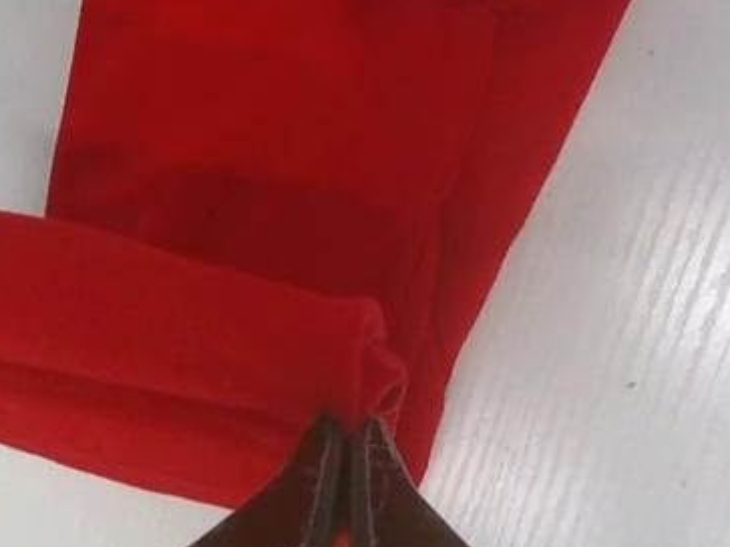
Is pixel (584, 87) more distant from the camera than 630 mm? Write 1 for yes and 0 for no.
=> 0
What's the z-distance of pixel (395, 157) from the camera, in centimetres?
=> About 26.1 cm from the camera.
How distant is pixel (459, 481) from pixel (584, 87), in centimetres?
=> The distance is about 14.5 cm.
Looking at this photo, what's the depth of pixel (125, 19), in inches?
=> Looks like 11.0 in.
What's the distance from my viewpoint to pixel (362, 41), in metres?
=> 0.260 m or so.
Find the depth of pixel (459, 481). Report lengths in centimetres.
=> Estimated at 29.0 cm.
